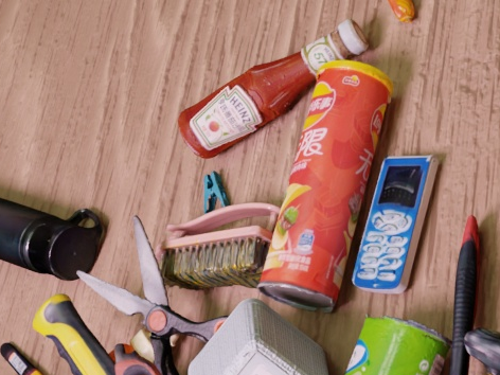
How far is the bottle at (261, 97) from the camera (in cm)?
95.7
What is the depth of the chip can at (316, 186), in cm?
85.3
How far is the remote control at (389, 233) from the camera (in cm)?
82.1
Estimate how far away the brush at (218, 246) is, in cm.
90.0
